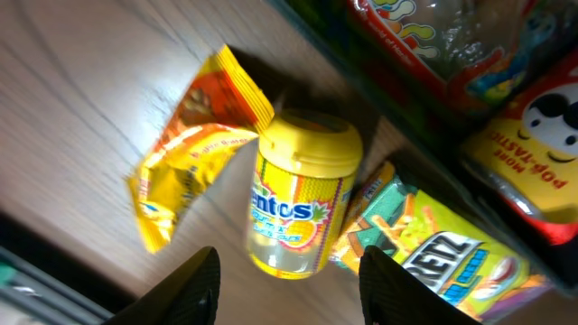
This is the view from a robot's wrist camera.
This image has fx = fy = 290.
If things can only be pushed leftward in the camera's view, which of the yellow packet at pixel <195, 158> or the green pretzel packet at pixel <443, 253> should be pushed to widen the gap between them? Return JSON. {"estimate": "the yellow packet"}
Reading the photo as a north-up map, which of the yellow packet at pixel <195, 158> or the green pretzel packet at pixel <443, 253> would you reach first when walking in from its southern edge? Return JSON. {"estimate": "the green pretzel packet"}
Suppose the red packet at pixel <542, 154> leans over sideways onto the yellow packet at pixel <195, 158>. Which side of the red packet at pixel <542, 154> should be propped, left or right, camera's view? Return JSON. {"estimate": "left"}
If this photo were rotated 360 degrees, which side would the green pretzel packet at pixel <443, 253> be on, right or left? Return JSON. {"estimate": "right"}
